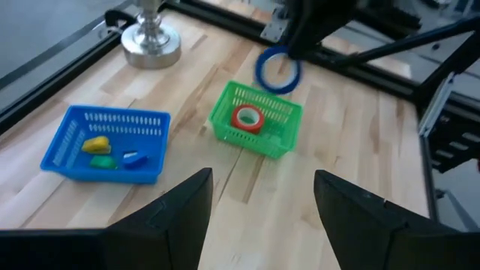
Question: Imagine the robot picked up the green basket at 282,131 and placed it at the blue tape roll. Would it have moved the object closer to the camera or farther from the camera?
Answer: closer

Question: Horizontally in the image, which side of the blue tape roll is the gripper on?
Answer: left

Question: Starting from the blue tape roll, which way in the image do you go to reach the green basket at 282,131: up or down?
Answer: down

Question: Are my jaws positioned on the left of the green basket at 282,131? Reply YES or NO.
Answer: YES

